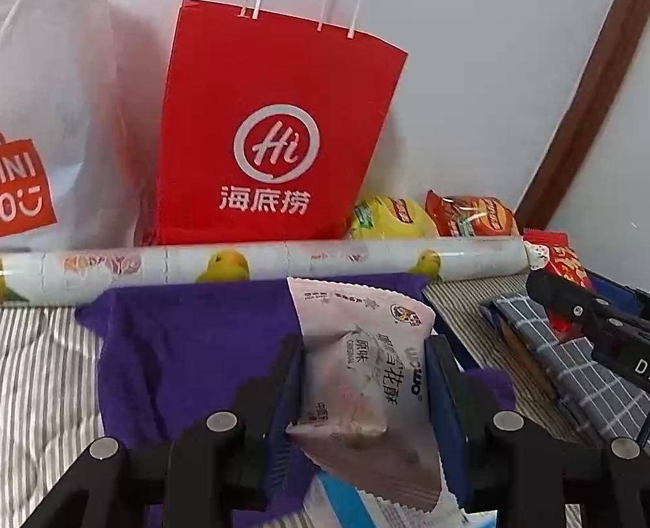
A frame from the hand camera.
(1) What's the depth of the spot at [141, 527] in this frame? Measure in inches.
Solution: ~2.4in
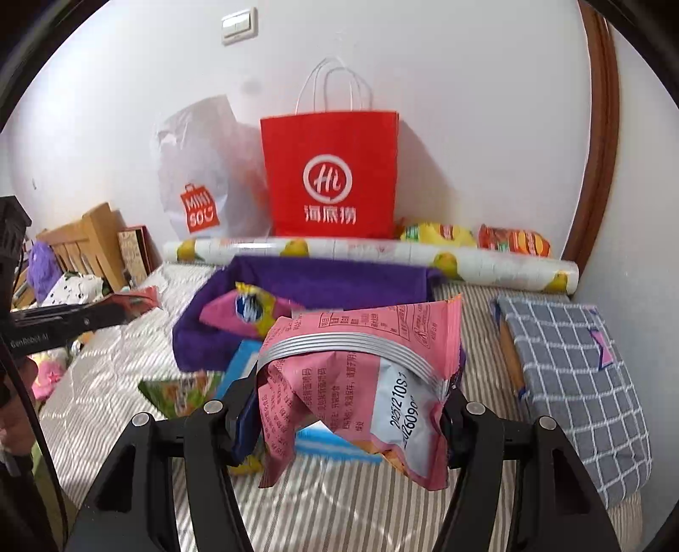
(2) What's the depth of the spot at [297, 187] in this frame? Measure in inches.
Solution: ~16.8in
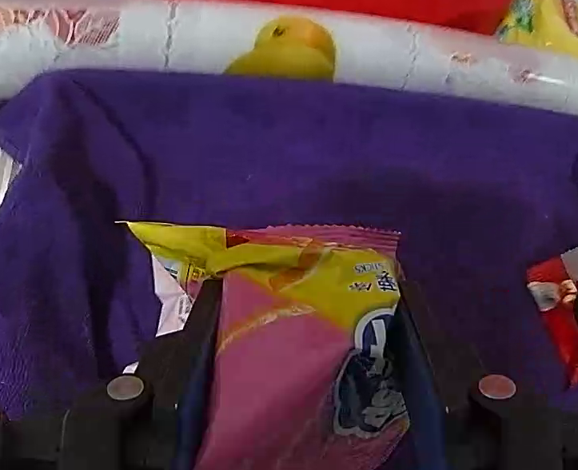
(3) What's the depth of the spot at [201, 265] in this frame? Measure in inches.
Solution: ~4.9in
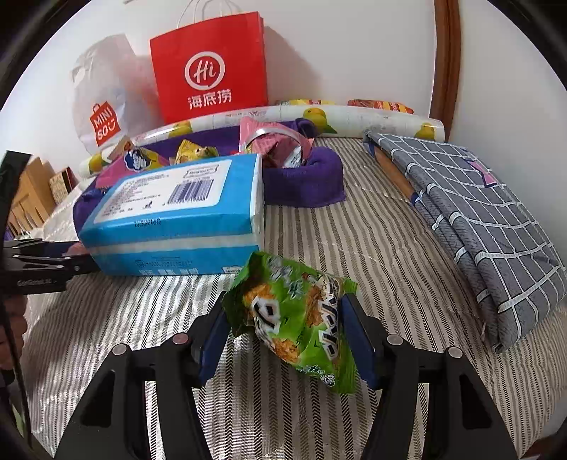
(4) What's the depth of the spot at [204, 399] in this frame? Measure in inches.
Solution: ~3.6in
